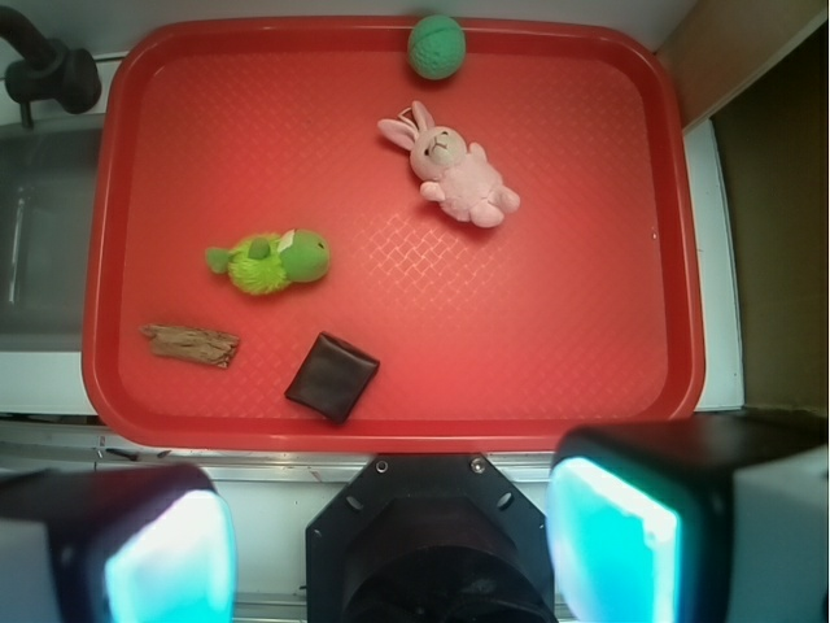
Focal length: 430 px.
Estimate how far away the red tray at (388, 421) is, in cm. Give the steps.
Actual size ≈ 40.2 cm
Edge pixels: (92, 234), (693, 234)
Size in the image = 693 − 92 = 601 px
Depth = focal length × actual size ÷ size in the image = 430 × 40.2 ÷ 601 = 28.8 cm
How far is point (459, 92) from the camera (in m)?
0.296
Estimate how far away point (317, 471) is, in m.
0.271
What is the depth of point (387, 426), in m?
0.270
